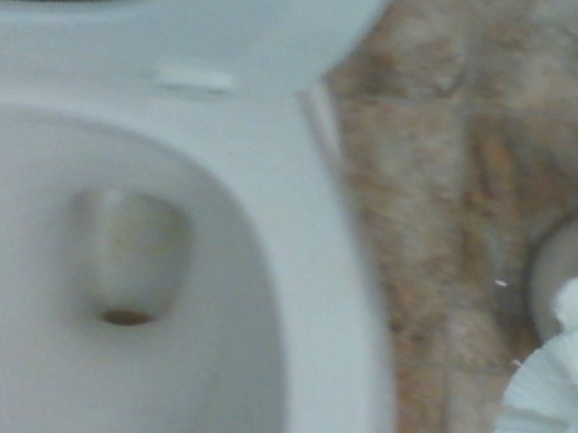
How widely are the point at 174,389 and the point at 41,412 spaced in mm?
82

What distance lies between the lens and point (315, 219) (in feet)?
2.043

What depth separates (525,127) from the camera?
3.203 feet

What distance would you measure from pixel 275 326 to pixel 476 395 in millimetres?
369

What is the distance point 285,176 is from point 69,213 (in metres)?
0.294

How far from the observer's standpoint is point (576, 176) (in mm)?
970

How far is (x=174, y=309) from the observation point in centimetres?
82.7

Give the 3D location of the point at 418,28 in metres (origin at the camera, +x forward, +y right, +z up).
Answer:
(0.983, 0.098, 0.143)

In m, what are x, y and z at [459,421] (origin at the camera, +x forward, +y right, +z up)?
(0.979, 0.128, -0.154)

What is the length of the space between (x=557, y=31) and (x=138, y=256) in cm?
36.1

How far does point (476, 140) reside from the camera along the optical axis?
3.214 ft

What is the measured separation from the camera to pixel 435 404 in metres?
0.980

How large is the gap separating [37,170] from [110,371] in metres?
0.144

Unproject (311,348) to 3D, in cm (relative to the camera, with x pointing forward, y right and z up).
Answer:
(62.1, 1.1, -6.2)

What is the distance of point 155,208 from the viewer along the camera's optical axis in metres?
0.857

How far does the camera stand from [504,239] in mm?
977

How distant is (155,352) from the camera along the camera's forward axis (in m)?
0.819

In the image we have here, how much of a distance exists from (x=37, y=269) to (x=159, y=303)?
79mm
